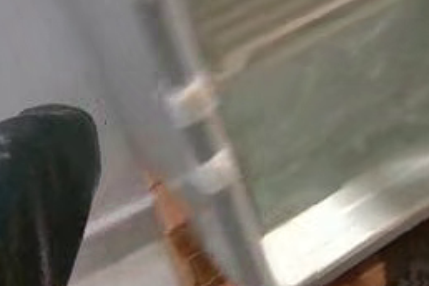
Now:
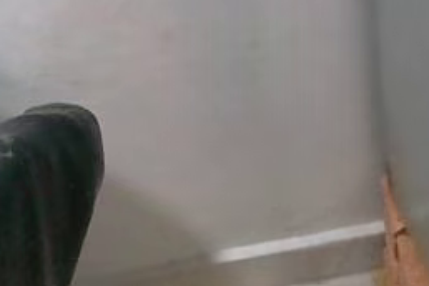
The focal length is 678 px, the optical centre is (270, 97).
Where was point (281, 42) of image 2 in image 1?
[16, 54]
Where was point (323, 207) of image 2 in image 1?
[100, 191]
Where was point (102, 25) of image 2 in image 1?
out of view
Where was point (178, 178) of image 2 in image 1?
out of view
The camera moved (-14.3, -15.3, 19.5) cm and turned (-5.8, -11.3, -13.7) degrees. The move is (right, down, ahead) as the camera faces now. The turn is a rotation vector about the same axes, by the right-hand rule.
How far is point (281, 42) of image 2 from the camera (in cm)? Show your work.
In image 1: (16, 54)
Lens distortion: small
Without the rotation = (16, 54) rotated by (5.8, 11.3, 13.7) degrees = (180, -53)
Disparity in x = 180 - 281 = -101 px
Pixels from centre = 180 - 270 = -90 px
Depth = (focal length * move right - pixels from centre * move ahead) / disparity = (678 * (-14.3) - (-90) * 19.5) / (-101) = (-9695.4 - (-1755)) / (-101) = -7940.4 / (-101) = 78.6 cm
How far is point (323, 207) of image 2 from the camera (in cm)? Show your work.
In image 1: (100, 191)
Lens distortion: small
Without the rotation = (100, 191) rotated by (5.8, 11.3, 13.7) degrees = (228, 95)
Disparity in y = 95 - 207 = -112 px
Pixels from centre = 95 - 97 = -2 px
Depth = (focal length * move down - pixels from centre * move ahead) / disparity = (678 * (-15.3) - (-2) * 19.5) / (-112) = (-10373.4 - (-39)) / (-112) = -10334.4 / (-112) = 92.3 cm
